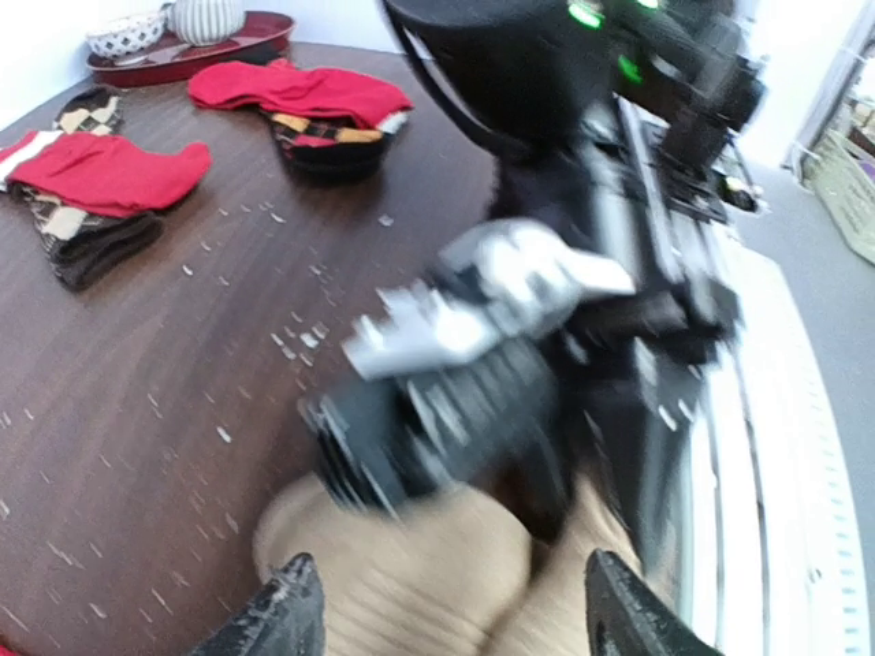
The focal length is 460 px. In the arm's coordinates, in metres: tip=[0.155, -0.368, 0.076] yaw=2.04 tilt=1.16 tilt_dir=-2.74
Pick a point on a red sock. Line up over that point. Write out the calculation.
Red sock: pixel (101, 176)
Spot straight below the gripper: (428, 612)
Gap right in the picture ≈ -0.249 m
Gap up in the picture ≈ 0.227 m
Picture right, in the arm's axes = (cos(yaw), sin(yaw)) = (cos(2.04), sin(2.04)) = (-0.452, 0.892)
Picture up, in the arm's axes = (-sin(yaw), cos(yaw)) = (-0.892, -0.452)
Move = gap right × picture right + gap up × picture up = -0.249 × (-0.452, 0.892) + 0.227 × (-0.892, -0.452) = (-0.090, -0.325) m
New position = tip + move = (0.155, -0.368) + (-0.090, -0.325) = (0.065, -0.693) m
Distance to move = √((-0.090)² + (-0.325)²) = 0.337 m
Lined up before moving (within 0.02 m)? 0.337 ≥ 0.02, so no
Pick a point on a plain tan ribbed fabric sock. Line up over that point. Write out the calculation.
Plain tan ribbed fabric sock: pixel (420, 586)
Spot straight below the gripper: (428, 612)
Gap right in the picture ≈ -0.004 m
Gap up in the picture ≈ 0.009 m
Picture right, in the arm's axes = (cos(yaw), sin(yaw)) = (cos(2.04), sin(2.04)) = (-0.452, 0.892)
Picture up, in the arm's axes = (-sin(yaw), cos(yaw)) = (-0.892, -0.452)
Move = gap right × picture right + gap up × picture up = -0.004 × (-0.452, 0.892) + 0.009 × (-0.892, -0.452) = (-0.006, -0.008) m
New position = tip + move = (0.155, -0.368) + (-0.006, -0.008) = (0.149, -0.376) m
Distance to move = √((-0.006)² + (-0.008)²) = 0.010 m
Lined up before moving (within 0.02 m)? 0.010 < 0.02, so yes
